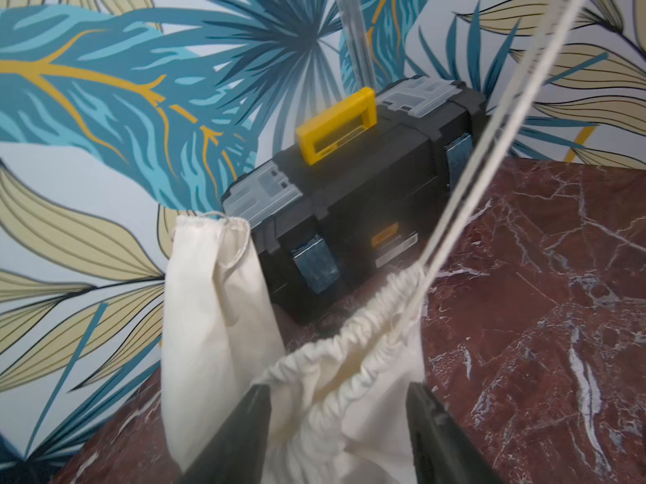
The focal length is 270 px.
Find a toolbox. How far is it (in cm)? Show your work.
Location: (341, 204)
Endpoints: (258, 255), (485, 101)
Size in pixels = √((485 − 258)² + (255 − 101)²) = 274 px
Real size ≈ 37.0 cm
Distance from the camera = focal length × real size ÷ size in pixels = 270 × 37.0 ÷ 274 = 36.5 cm
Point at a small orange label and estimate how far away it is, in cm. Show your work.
Location: (392, 229)
Endpoints: (371, 244), (399, 225)
Size in pixels = √((399 − 371)² + (244 − 225)²) = 34 px
Real size ≈ 5.2 cm
Distance from the camera = focal length × real size ÷ size in pixels = 270 × 5.2 ÷ 34 = 41.3 cm
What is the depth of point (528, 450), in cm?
26.6
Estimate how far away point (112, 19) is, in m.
0.349
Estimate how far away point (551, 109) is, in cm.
50.5
